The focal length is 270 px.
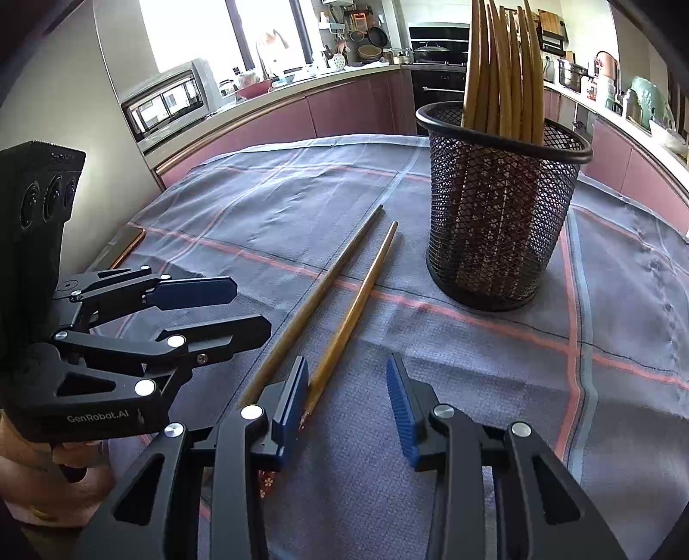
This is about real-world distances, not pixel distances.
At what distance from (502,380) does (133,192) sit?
2.177ft

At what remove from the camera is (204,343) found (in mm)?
100

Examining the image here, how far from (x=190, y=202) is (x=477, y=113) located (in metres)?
0.364

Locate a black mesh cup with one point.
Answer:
(502, 207)

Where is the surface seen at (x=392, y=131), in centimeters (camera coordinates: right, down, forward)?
(36.7, -132.2, 176.6)

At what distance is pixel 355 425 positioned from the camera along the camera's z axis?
0.111 metres

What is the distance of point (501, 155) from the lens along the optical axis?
0.239 feet

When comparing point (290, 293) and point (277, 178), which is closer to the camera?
point (290, 293)

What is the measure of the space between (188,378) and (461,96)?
236.0 centimetres

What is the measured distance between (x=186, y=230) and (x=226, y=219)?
61 mm

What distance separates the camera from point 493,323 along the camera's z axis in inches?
4.99

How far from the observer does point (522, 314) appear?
125mm

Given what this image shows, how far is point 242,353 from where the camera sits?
147 mm

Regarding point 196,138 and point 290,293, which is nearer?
point 290,293

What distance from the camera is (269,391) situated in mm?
91

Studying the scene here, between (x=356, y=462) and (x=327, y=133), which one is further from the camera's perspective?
(x=327, y=133)

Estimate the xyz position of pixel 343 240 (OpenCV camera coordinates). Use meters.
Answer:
(-0.001, -0.043, 0.194)

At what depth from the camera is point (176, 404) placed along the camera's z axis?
13.1cm
